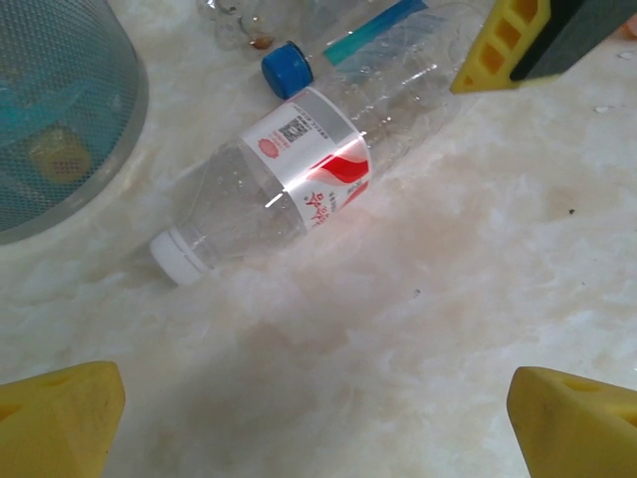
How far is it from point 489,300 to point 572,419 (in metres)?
0.15

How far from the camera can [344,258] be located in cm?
23.7

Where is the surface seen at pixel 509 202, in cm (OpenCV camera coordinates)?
(12.1, -2.4, 23.8)

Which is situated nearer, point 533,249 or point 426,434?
point 426,434

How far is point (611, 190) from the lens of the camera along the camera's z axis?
0.768 feet

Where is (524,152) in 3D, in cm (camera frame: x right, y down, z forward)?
(13.6, -5.7, 24.9)

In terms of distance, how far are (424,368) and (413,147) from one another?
5.10 inches

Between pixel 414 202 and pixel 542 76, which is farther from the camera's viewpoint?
pixel 414 202

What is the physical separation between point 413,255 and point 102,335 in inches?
7.65

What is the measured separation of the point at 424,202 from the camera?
0.24 metres

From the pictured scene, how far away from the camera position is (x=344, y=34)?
0.30 meters

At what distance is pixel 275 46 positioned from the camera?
304 millimetres

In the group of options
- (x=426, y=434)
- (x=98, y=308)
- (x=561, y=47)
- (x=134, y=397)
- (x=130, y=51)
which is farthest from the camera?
(x=130, y=51)

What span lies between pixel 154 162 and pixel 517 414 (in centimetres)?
26.4

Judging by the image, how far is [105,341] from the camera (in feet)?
0.77

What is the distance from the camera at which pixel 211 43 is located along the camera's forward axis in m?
0.31

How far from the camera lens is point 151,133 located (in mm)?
287
